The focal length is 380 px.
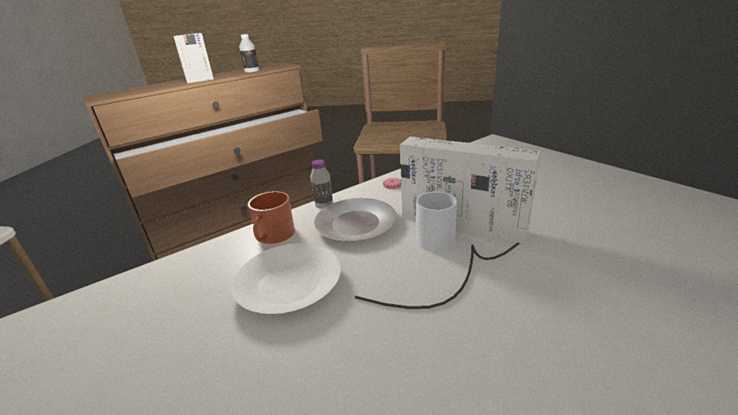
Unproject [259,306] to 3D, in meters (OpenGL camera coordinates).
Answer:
(-0.192, -0.173, -0.662)

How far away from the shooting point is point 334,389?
0.528 meters

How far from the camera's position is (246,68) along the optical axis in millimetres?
1673

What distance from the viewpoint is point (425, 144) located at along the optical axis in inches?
31.94

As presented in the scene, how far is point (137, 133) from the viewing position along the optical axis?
1.439 metres

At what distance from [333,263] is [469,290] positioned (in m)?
0.259

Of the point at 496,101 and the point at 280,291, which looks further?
the point at 496,101

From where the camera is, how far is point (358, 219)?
0.917 metres

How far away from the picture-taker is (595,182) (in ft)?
3.299

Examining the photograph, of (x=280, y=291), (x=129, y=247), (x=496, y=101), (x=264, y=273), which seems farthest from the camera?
(x=129, y=247)

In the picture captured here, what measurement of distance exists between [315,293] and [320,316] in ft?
0.169

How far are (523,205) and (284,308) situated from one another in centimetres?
49.4

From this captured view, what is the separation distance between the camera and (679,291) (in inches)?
25.39

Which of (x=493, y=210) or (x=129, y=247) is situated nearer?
(x=493, y=210)

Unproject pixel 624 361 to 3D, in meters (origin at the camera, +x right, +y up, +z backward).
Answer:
(0.360, -0.216, -0.536)

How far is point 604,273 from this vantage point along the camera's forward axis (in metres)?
0.695

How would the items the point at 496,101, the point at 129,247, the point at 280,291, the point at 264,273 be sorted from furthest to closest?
the point at 129,247, the point at 496,101, the point at 264,273, the point at 280,291

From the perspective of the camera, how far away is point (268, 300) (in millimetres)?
689

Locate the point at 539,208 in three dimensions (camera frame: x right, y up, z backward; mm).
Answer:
(407, -3, -910)

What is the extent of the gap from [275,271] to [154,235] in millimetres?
1109

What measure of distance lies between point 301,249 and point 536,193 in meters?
0.609

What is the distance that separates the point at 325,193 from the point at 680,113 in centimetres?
88.2

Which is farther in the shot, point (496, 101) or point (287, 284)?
point (496, 101)
